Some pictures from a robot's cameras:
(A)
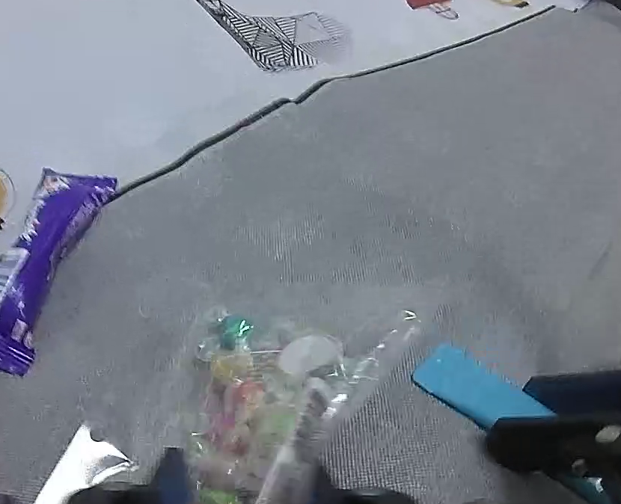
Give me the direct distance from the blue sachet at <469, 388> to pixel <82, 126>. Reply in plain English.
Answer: They're about 240 mm apart.
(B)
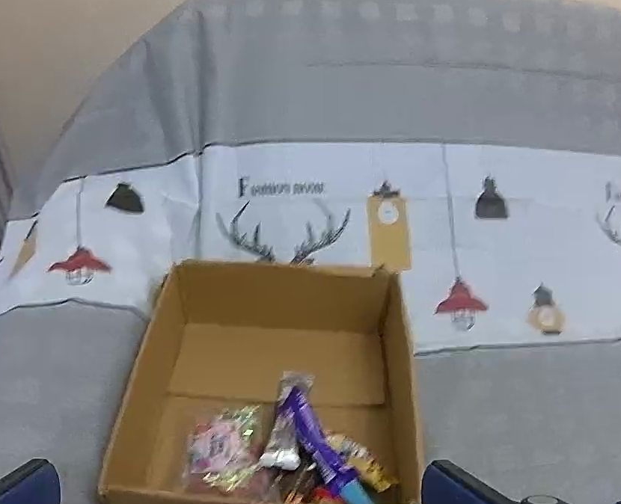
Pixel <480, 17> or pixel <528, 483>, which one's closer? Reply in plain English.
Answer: The nearer one is pixel <528, 483>.
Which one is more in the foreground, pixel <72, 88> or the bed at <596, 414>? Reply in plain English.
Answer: Looks like the bed at <596, 414>.
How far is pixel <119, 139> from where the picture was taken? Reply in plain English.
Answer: I'd estimate 856 mm.
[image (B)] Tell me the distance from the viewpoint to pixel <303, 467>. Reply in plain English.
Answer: I'd estimate 546 mm.
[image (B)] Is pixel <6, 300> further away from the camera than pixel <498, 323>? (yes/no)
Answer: no
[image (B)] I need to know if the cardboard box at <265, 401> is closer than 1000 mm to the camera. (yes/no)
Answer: yes
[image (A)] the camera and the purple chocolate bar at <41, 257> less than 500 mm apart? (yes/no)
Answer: yes
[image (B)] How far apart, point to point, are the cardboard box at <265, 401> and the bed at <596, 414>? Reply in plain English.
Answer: approx 437 mm
